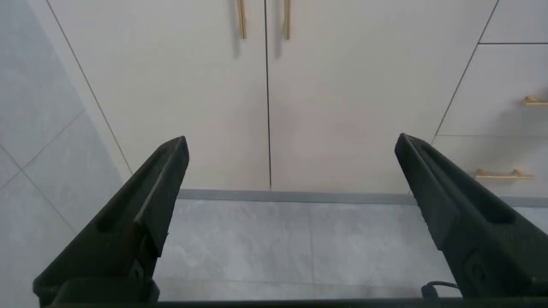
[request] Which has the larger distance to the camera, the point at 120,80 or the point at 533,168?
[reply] The point at 533,168.
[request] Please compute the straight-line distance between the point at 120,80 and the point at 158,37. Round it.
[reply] 14 centimetres.
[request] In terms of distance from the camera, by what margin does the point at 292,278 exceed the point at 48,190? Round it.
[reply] 22 centimetres.
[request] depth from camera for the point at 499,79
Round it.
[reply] 56 centimetres.
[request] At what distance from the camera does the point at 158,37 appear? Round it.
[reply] 51 centimetres.
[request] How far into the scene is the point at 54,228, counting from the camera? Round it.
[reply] 54 centimetres.
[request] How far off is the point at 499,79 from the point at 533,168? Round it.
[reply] 37 centimetres.
